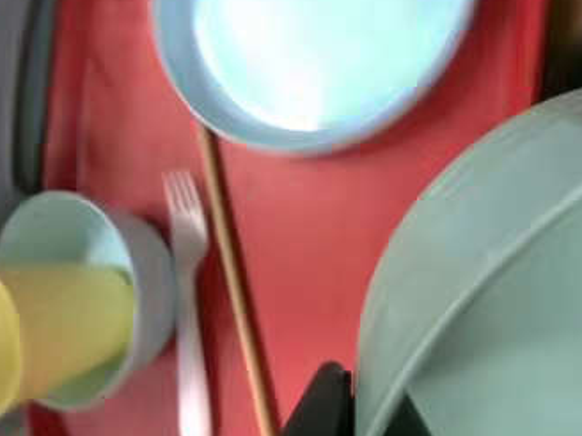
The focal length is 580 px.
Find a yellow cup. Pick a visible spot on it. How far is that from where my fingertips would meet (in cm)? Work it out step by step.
Where the fingertips would meet: at (353, 388), depth ≈ 9.5 cm
Yellow cup: at (31, 321), depth ≈ 27.4 cm
Forward = object depth - fingertip depth = 27.4 - 9.5 = 17.9 cm
Right of the fingertips ≈ -15.5 cm
Down from the fingertips ≈ 3.4 cm
Total distance = √(forward² + right² + down²) = √(17.9² + (-15.5)² + 3.4²) = 23.9 cm
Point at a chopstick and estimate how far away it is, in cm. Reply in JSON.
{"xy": [212, 163], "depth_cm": 32.8}
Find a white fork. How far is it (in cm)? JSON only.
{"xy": [188, 220], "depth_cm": 33.4}
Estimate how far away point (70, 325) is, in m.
0.292
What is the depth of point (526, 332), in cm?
13.3
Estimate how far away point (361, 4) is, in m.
0.292
